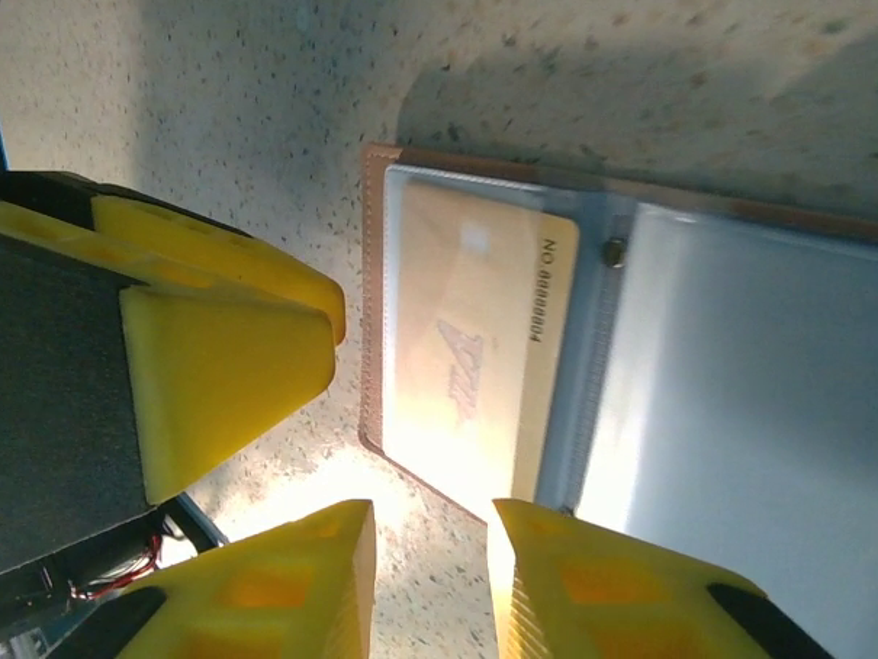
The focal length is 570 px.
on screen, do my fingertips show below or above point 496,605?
above

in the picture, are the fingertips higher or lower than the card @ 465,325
lower

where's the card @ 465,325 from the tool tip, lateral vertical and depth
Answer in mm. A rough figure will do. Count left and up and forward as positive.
-9, +5, +63

